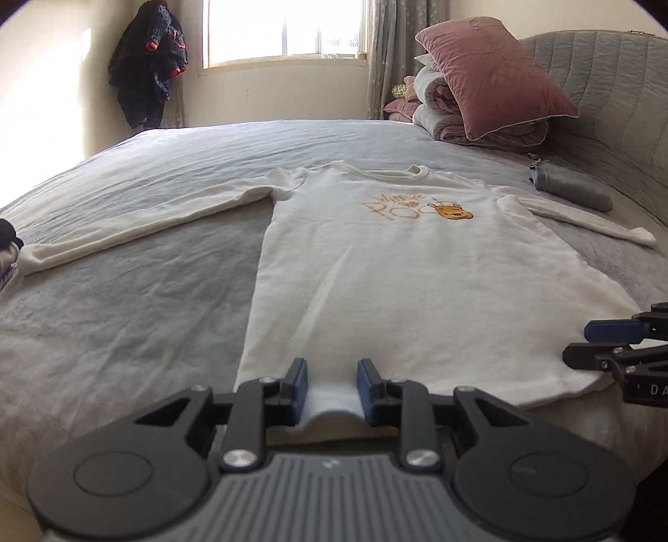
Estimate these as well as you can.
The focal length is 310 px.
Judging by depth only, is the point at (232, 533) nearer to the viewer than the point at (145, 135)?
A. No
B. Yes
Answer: B
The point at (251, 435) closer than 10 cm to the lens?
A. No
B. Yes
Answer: B
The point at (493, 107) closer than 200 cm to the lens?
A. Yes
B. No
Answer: A
